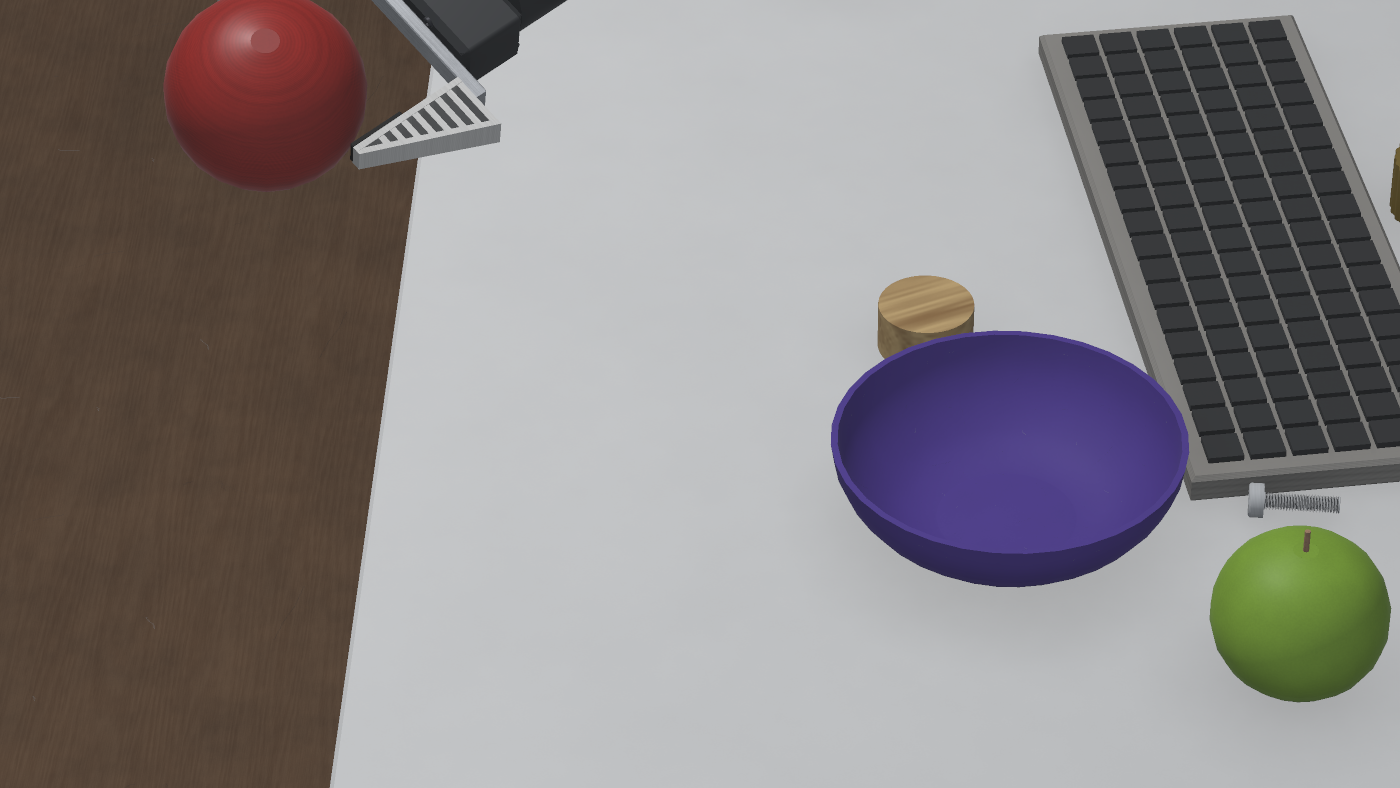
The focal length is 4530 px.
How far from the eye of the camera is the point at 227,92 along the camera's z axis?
1.833 metres

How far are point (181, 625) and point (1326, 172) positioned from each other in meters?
1.058

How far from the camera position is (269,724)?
289.0cm

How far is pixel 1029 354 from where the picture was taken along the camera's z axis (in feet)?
6.622

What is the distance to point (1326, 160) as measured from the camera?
2.172 metres

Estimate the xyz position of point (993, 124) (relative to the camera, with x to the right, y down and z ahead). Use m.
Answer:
(0.144, -0.133, 2.229)

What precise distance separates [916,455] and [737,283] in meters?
0.164

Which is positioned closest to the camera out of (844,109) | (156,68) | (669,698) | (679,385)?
(669,698)

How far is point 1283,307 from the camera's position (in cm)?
208.0

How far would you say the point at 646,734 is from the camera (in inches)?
74.03

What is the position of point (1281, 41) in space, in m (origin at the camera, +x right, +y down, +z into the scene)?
(0.289, -0.175, 2.253)

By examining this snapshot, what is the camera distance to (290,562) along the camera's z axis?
301.7 centimetres

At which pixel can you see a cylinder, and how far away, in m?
(922, 312), 2.069 m

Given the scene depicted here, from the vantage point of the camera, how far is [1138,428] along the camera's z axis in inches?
78.52

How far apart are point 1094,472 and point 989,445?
0.050m

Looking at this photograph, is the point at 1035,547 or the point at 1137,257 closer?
the point at 1035,547

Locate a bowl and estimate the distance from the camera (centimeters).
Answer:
(1009, 456), 201.5 centimeters

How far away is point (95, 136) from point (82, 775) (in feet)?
2.331
